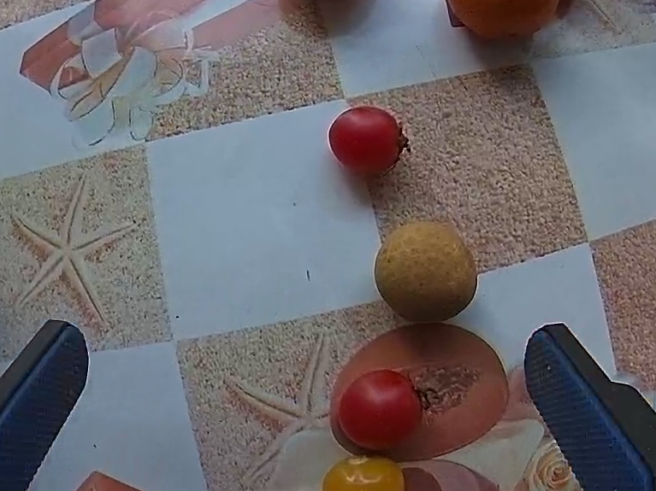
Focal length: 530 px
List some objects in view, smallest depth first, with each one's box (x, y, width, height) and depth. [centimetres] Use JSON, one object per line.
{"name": "red cherry tomato", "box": [337, 369, 86, 81], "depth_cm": 12.5}
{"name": "red cherry tomato", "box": [328, 106, 80, 69], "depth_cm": 14.8}

